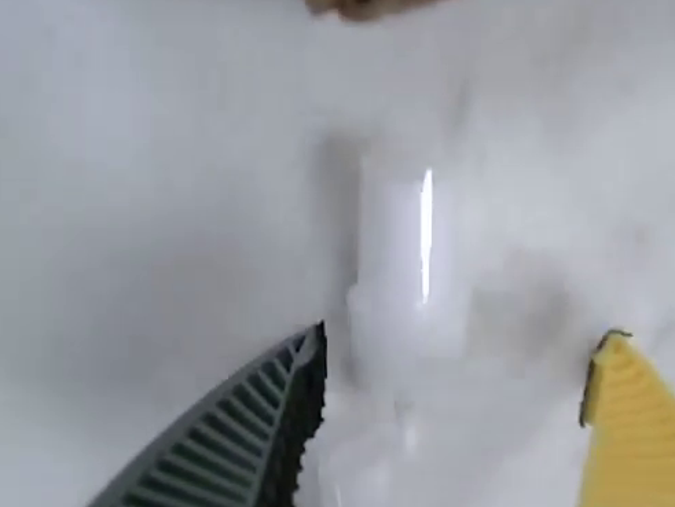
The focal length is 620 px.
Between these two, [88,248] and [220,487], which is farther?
[88,248]

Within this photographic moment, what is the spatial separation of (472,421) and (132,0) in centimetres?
10.8

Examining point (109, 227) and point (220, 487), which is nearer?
point (220, 487)

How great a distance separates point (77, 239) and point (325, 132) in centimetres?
5.5

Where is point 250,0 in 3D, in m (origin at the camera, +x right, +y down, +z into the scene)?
(-0.015, -0.044, 0.109)

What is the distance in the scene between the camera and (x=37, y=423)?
146 millimetres

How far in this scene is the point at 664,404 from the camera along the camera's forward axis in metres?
0.098

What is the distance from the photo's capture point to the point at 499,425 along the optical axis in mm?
138

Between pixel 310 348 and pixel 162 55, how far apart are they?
60 mm

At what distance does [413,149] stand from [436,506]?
0.281 ft

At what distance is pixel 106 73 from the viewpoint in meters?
0.116

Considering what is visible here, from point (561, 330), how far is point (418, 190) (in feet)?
0.143

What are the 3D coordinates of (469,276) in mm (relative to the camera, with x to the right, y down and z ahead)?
(27, 5, 125)

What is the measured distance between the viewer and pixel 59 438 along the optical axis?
0.482ft

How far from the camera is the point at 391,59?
0.111 metres

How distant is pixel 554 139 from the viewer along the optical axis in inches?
4.49

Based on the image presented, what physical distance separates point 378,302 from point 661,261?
0.057m

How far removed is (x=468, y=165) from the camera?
11.7 cm

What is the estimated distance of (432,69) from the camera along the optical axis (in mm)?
111

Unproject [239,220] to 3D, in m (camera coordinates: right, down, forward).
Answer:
(-0.019, -0.007, 0.124)
